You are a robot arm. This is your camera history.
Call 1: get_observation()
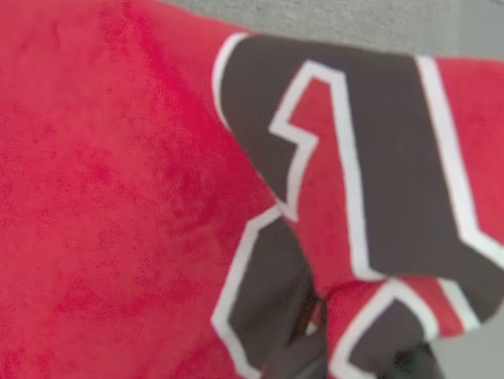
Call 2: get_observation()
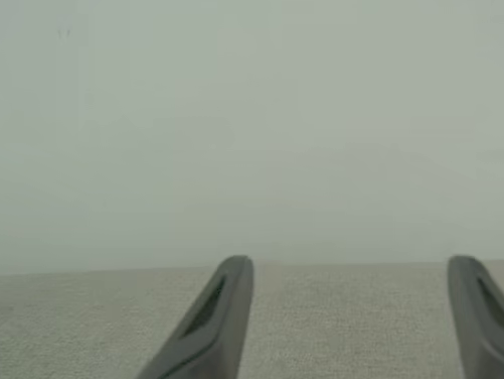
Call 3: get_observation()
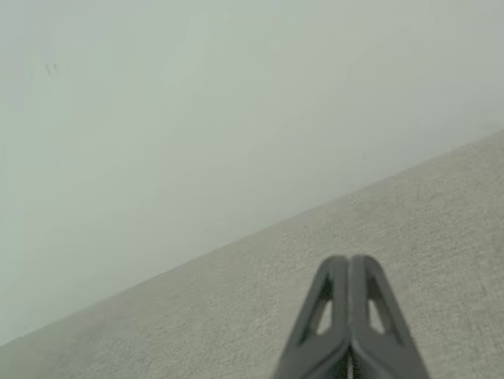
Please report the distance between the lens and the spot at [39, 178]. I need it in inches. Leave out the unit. 31.1
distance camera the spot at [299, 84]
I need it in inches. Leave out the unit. 25.2
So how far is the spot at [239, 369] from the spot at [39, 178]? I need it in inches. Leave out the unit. 22.7
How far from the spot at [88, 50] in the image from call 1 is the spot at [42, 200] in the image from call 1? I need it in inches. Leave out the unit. 1.7
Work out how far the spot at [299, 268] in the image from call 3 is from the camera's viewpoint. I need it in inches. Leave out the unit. 15.4
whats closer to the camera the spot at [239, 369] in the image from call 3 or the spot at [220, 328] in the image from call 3 spot at [239, 369] in the image from call 3
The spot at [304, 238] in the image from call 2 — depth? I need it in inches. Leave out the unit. 26.9
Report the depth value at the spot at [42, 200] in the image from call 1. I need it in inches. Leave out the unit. 5.8
